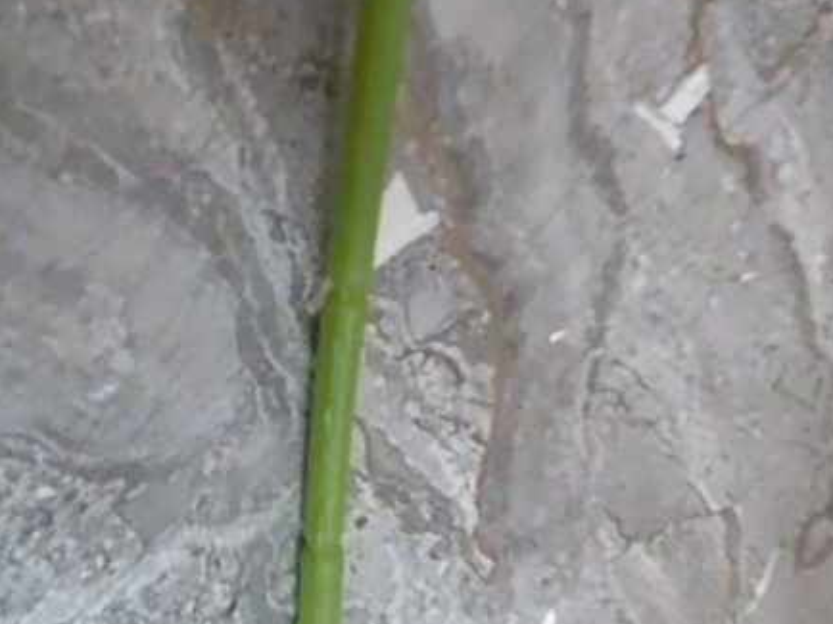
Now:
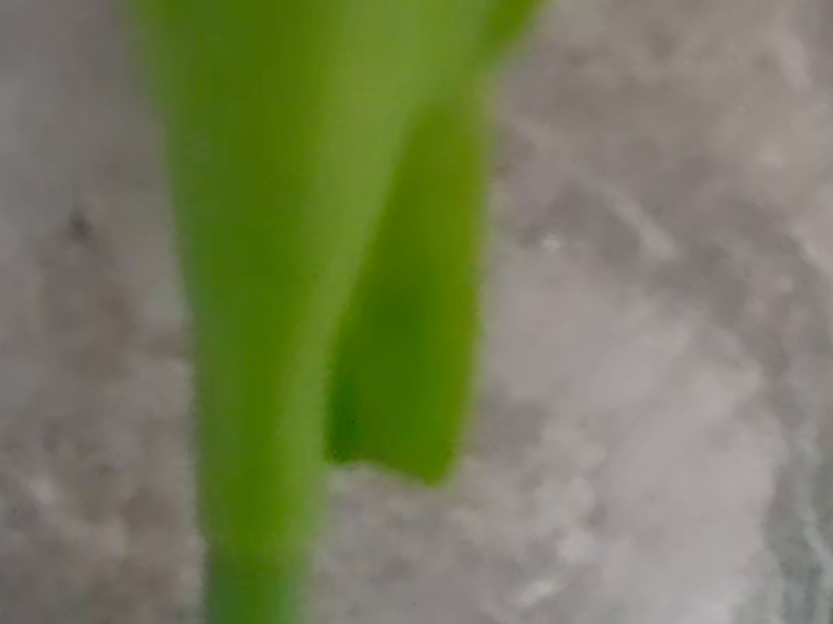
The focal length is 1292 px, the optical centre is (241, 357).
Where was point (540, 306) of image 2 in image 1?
[68, 212]
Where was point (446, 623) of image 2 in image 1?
[52, 410]
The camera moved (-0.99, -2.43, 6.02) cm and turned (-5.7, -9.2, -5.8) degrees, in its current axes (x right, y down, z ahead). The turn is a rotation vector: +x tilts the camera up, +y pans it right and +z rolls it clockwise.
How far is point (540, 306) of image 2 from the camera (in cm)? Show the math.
In image 1: (68, 212)
Lens distortion: small, but non-square pixels can throw off triangulation
Depth ≈ 6.7 cm
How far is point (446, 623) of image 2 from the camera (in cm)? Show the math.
In image 1: (52, 410)
Lens distortion: small, but non-square pixels can throw off triangulation
Depth ≈ 7.8 cm
